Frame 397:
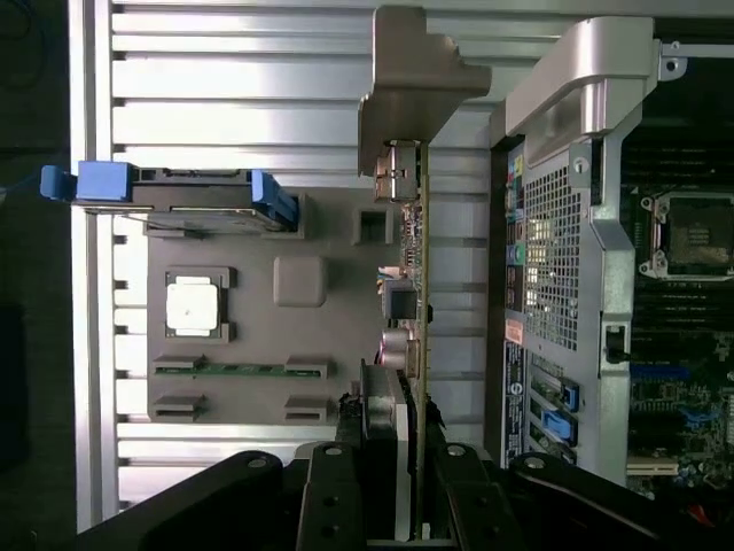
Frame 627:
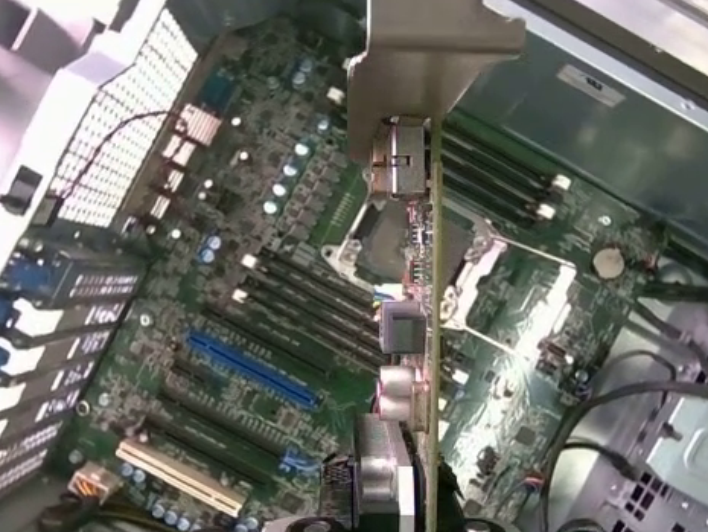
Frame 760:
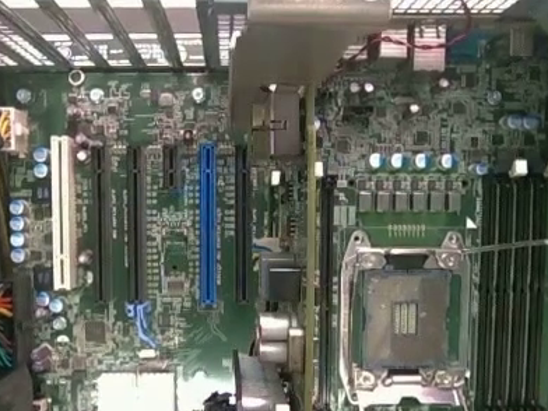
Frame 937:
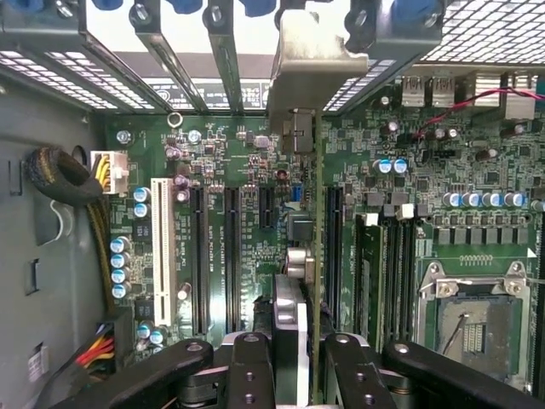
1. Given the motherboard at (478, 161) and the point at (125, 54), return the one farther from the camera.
The motherboard at (478, 161).
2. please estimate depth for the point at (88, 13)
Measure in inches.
~3.6 in.
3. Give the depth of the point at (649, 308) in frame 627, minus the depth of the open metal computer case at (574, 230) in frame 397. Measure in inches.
5.1 in.
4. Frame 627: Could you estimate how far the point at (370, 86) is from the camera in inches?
~4.5 in.
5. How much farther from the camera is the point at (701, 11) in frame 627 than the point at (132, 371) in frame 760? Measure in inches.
3.9 in.
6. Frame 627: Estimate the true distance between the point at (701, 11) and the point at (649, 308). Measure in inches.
~8.1 in.
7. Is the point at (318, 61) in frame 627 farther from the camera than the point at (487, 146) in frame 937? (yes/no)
Yes.
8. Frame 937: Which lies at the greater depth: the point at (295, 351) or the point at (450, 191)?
The point at (450, 191).
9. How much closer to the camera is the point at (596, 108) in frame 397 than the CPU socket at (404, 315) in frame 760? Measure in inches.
3.5 in.
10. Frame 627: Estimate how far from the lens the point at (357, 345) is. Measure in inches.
~14.9 in.
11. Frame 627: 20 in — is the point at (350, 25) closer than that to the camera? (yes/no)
Yes.
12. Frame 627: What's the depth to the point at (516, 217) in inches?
~14.9 in.
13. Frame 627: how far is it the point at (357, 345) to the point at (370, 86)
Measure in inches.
~11.0 in.
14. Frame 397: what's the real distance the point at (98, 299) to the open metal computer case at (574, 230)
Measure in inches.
~15.4 in.
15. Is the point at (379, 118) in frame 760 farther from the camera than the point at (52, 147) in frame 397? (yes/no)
No.
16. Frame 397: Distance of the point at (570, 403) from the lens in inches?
~10.2 in.
